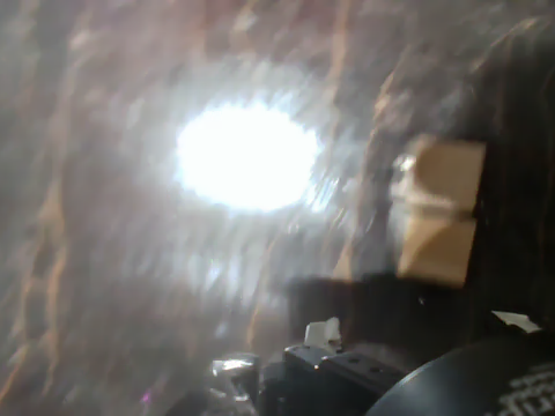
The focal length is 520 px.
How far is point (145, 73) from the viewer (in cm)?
25.9

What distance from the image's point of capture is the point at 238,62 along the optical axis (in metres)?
0.26

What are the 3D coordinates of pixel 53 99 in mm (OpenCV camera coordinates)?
(-107, -52, 264)

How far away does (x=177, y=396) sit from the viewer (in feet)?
0.91

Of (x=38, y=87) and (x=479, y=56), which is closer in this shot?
(x=479, y=56)

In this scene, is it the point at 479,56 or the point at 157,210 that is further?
the point at 157,210

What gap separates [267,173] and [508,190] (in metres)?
0.12

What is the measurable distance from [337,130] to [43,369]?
19.3 centimetres

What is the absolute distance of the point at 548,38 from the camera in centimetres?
24.1

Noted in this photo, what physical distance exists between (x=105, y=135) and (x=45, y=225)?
0.06 metres

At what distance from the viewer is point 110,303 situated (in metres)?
0.27

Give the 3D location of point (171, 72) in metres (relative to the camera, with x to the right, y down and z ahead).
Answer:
(-0.050, -0.065, 0.258)

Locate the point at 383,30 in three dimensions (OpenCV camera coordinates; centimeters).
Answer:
(5.0, -8.4, 24.7)

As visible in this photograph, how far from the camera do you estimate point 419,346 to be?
262 mm

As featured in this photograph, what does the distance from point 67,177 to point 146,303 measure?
7.3 cm

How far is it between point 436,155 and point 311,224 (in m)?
0.07

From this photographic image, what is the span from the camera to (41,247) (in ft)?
0.90

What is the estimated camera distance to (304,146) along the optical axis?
0.26m

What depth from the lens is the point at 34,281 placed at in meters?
0.28

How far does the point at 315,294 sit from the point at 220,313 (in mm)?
49

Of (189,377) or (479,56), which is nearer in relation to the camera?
(479,56)
